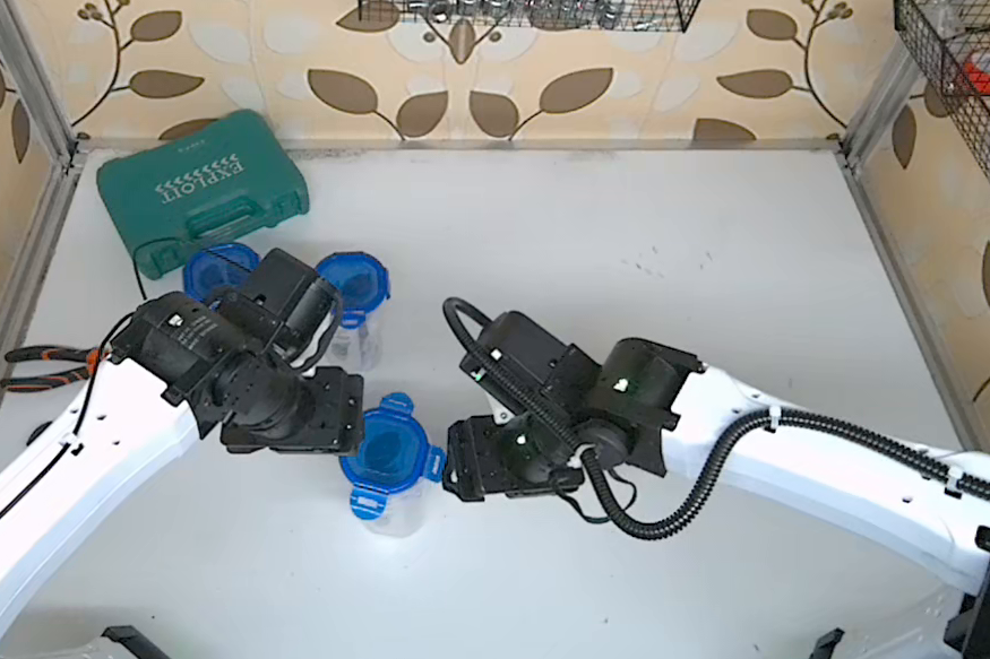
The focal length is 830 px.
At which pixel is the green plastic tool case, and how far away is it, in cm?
(230, 180), 113.2 cm
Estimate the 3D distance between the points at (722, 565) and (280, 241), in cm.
66.2
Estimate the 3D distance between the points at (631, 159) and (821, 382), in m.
0.406
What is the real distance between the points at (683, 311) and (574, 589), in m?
0.387
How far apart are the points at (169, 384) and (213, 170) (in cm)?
68.1
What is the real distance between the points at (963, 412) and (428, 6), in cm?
81.1
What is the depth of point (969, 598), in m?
0.452
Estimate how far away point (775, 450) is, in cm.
50.2
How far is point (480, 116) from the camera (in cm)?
124.2
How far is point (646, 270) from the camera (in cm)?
110.1
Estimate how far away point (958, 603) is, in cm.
51.2
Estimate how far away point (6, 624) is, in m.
0.437
